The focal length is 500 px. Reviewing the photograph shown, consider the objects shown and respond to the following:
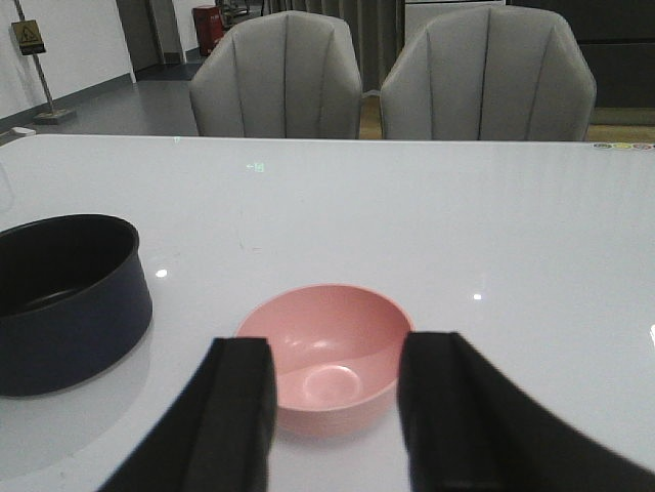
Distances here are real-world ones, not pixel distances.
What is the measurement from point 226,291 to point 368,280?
0.496ft

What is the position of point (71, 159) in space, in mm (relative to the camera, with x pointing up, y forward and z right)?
(139, 944, -471)

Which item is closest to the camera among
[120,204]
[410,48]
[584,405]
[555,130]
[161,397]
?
[584,405]

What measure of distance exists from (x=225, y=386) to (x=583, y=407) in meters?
0.362

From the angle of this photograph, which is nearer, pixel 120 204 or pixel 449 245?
pixel 449 245

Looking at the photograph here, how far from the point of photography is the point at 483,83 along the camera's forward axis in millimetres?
1231

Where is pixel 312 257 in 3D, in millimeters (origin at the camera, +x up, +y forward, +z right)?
(-27, 581, -14)

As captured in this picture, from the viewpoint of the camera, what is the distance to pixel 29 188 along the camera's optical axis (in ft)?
2.734

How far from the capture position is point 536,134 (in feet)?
3.847

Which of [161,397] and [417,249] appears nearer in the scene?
[161,397]

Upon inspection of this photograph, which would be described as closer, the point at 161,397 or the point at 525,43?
the point at 161,397

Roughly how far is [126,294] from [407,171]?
47.6 cm

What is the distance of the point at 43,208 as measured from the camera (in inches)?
29.95

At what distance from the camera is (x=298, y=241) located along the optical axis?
0.616 meters

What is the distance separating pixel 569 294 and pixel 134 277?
408mm

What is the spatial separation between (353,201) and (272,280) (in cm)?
20.5

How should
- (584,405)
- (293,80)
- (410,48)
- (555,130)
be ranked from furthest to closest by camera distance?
(293,80)
(410,48)
(555,130)
(584,405)

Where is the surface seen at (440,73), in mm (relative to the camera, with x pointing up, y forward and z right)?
(389, 1226, 280)

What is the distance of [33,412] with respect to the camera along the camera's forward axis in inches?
16.01

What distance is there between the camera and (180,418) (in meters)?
0.086

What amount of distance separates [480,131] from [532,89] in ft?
0.492

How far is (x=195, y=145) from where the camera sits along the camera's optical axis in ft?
3.158

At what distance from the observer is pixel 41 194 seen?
808 millimetres
